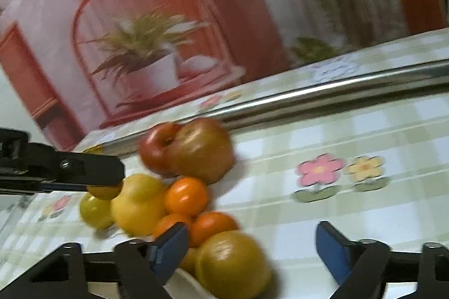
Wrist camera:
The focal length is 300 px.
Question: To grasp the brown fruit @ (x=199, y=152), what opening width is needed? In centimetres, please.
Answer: 6.2

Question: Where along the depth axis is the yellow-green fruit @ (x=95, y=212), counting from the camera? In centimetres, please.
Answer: 29.0

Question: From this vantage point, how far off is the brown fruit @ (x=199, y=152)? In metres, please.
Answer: 0.272

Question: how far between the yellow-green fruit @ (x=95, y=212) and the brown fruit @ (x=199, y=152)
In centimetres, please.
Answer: 13.8

